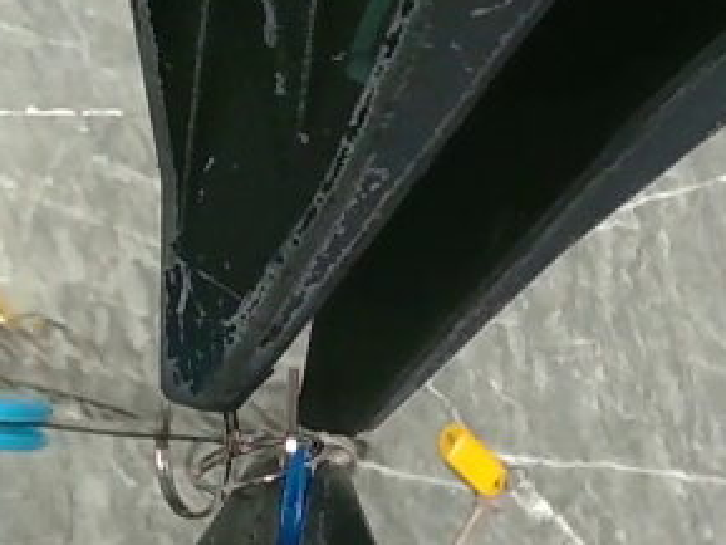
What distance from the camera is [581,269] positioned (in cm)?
62.3

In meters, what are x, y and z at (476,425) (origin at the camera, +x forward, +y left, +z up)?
(0.557, -0.064, -0.087)

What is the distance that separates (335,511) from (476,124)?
0.052 m

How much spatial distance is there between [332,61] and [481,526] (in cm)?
47.3

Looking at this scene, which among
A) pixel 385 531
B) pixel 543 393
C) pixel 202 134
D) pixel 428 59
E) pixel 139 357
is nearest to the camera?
pixel 428 59

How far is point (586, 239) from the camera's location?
2.070ft

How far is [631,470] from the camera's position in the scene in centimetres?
61.4

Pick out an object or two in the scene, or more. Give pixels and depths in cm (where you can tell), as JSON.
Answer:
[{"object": "thin blue key", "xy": [292, 521], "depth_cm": 11.7}, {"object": "keyring", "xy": [194, 473]}]

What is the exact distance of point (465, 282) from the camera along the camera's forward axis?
13.0 cm

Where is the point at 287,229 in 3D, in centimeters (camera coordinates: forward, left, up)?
(11.2, 0.9, 0.5)

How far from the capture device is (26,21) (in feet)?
1.525

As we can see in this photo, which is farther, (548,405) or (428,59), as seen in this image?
(548,405)

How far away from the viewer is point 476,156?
0.425 ft

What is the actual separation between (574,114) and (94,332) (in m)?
0.366

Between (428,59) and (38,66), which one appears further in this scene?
(38,66)

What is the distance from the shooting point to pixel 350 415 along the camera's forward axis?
0.141 meters

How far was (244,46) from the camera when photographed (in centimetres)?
12.0

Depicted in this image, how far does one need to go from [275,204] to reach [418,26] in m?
0.029
